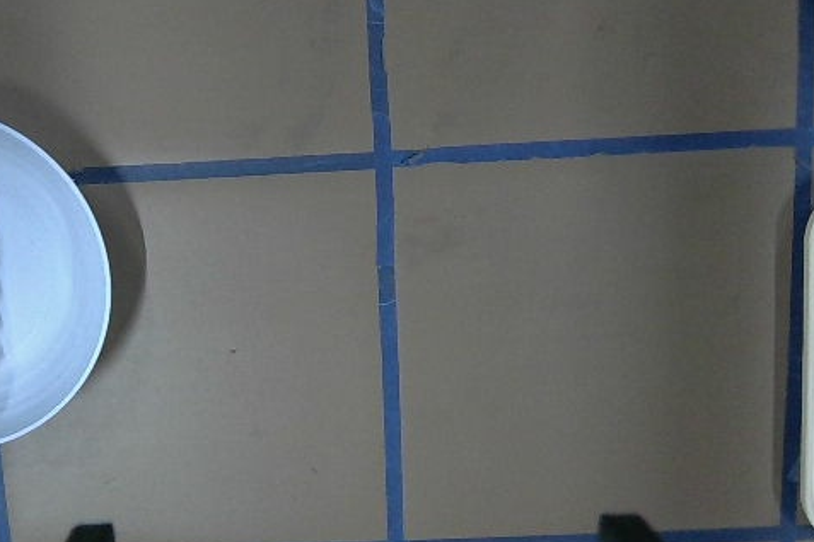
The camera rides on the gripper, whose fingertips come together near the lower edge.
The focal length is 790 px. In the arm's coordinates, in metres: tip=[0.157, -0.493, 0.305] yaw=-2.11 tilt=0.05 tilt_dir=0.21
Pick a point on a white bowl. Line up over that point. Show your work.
White bowl: pixel (41, 268)
Spot straight below the gripper: (333, 309)
Error right in the image ≈ -0.173 m
Error up in the image ≈ 0.030 m
Image right, in the arm's axes = (cos(yaw), sin(yaw)) = (cos(-2.11), sin(-2.11)) = (-0.513, -0.858)
Image up, in the arm's axes = (-sin(yaw), cos(yaw)) = (0.858, -0.513)
Move = error right × image right + error up × image up = -0.173 × (-0.513, -0.858) + 0.030 × (0.858, -0.513) = (0.114, 0.133) m
New position = tip + move = (0.157, -0.493) + (0.114, 0.133) = (0.271, -0.360) m
Distance to move = √(0.114² + 0.133²) = 0.175 m
Lined up before the move (within 0.02 m)? 0.175 ≥ 0.02, so no
